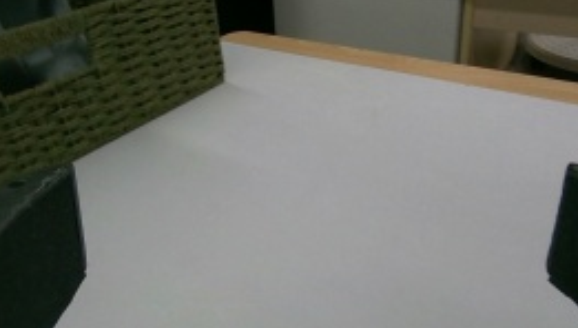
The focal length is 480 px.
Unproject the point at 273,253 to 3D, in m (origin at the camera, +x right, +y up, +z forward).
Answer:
(-0.010, -0.054, 0.292)

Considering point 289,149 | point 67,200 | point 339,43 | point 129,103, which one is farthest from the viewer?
point 339,43

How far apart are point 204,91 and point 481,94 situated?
0.28 metres

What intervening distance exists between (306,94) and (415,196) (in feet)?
0.62

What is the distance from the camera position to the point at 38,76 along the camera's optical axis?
395mm

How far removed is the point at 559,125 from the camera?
388 millimetres

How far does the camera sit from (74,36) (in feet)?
1.26

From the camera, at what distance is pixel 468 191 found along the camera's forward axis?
328mm

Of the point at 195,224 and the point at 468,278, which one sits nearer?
the point at 468,278

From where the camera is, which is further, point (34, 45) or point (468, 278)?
point (34, 45)

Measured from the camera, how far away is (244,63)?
0.57 m

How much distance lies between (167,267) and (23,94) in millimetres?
192

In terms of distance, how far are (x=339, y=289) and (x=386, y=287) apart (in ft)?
0.08

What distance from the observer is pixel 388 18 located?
1.64 metres

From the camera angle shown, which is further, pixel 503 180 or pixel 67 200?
pixel 503 180

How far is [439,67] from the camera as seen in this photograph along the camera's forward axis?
54.6 centimetres

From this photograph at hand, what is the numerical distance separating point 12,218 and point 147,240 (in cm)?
25.0

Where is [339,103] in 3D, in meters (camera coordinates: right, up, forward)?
(0.048, 0.058, 0.458)

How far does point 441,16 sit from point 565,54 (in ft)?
1.72

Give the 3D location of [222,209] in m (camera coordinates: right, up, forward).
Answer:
(-0.046, -0.031, 0.334)

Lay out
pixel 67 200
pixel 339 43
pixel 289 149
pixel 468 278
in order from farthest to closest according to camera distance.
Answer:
pixel 339 43 > pixel 289 149 > pixel 468 278 > pixel 67 200

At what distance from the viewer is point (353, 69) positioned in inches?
20.70

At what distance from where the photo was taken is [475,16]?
1.50 metres
